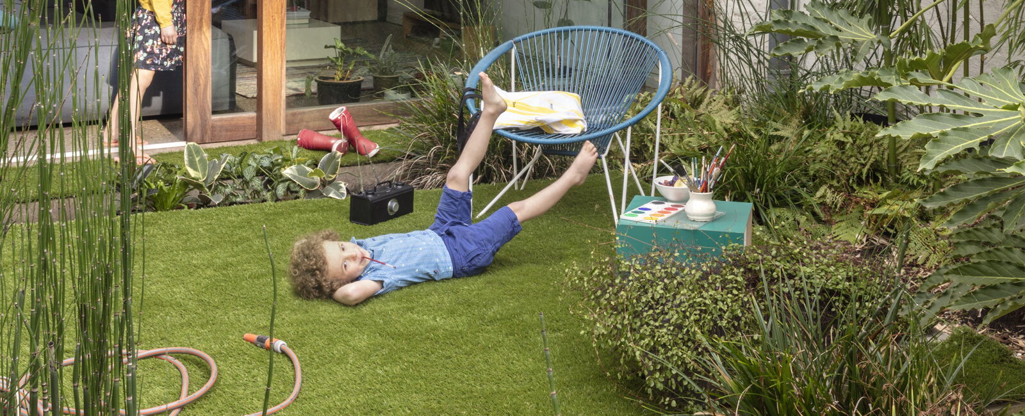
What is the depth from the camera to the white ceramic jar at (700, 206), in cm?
328.7
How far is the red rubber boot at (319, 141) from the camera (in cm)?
530.5
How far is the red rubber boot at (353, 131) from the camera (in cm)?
526.2
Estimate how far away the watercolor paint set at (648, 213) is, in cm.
343.2
